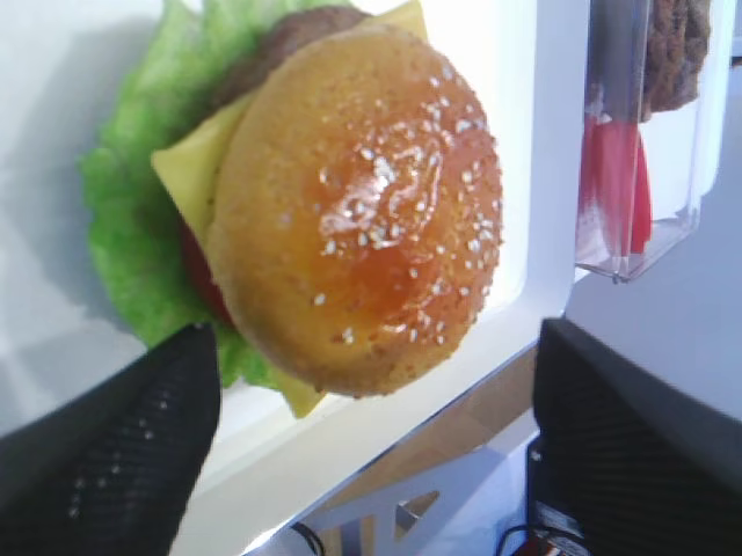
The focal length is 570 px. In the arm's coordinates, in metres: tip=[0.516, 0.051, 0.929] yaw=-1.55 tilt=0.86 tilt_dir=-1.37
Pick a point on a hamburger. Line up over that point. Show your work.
Hamburger: pixel (359, 198)
Where the gripper would land: (350, 372)
Offset right in the image ≈ 0.004 m
Offset up in the image ≈ 0.039 m
Image right, in the arm's axes = (cos(yaw), sin(yaw)) = (cos(-1.55), sin(-1.55)) = (0.021, -1.000)
Image up, in the arm's axes = (-sin(yaw), cos(yaw)) = (1.000, 0.021)
Move = offset right * image right + offset up * image up = 0.004 * (0.021, -1.000) + 0.039 * (1.000, 0.021) = (0.039, -0.003) m
New position = tip + move = (0.516, 0.051) + (0.039, -0.003) = (0.555, 0.048) m
Distance to move = sqrt(0.039^2 + (-0.003)^2) = 0.039 m
Lined up already (within 0.02 m)? 0.039 >= 0.02, so no
